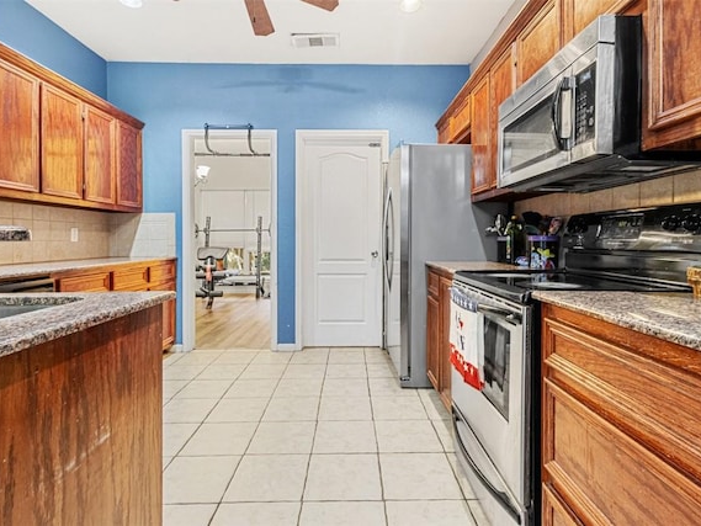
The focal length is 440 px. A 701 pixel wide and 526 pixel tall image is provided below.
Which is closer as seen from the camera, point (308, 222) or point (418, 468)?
point (418, 468)

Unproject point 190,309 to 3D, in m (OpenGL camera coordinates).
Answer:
(-1.56, -0.45, -4.23)

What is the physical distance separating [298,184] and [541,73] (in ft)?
8.61

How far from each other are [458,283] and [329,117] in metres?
2.67

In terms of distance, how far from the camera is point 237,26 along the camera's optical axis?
3492 mm

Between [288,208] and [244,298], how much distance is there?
13.5 ft

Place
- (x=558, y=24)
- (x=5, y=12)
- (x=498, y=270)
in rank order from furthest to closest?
1. (x=5, y=12)
2. (x=498, y=270)
3. (x=558, y=24)

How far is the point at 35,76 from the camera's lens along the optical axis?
2860mm

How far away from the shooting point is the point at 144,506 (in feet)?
4.01

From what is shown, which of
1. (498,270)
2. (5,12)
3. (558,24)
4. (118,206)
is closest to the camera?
(558,24)

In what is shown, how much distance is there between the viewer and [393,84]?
4.21 meters

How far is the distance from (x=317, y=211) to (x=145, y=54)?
2114 mm

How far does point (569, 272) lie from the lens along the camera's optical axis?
2.25m

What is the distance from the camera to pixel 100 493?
3.30 ft

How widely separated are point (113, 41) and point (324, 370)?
335cm

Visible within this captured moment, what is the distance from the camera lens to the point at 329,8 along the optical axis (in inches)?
93.6

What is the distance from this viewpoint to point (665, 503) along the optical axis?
818mm

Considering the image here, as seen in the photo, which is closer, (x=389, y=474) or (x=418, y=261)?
(x=389, y=474)

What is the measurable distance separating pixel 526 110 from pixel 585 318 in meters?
1.32

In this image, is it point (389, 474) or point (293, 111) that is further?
point (293, 111)

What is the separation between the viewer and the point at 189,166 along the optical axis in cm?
421

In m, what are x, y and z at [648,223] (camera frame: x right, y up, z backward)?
(1.18, 0.16, -1.73)

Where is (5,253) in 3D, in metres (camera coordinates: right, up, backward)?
(-2.35, 0.07, -2.96)
